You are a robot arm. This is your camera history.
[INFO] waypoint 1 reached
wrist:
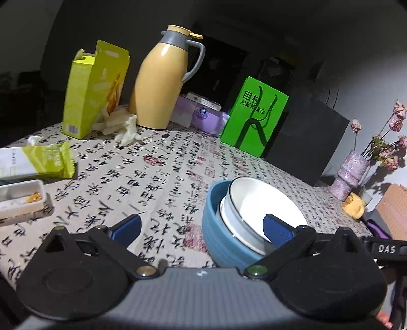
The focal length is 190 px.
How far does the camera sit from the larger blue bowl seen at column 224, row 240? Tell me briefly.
The depth is 170 mm.
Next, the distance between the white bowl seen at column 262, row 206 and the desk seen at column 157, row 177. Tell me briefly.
About 192 mm, straight-line.
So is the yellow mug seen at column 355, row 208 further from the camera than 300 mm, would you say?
yes
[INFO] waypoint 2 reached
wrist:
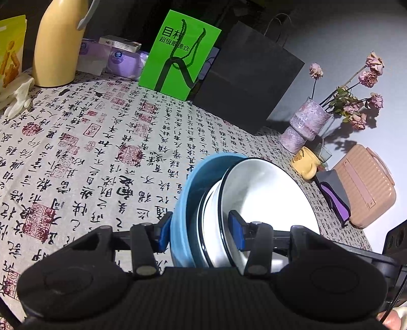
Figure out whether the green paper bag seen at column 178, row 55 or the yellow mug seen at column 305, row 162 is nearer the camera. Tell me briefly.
Going with the green paper bag.
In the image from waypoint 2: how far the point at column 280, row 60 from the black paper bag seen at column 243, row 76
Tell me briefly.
It's about 142 mm.
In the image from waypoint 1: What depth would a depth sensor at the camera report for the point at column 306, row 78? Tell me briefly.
Its depth is about 2358 mm.
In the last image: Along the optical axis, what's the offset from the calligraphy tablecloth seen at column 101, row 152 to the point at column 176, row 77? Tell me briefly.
271 mm farther.
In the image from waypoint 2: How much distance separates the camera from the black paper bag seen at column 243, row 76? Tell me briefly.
The camera is 576 mm from the black paper bag seen at column 243, row 76.
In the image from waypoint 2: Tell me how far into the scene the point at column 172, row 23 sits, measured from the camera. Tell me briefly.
458 mm from the camera.
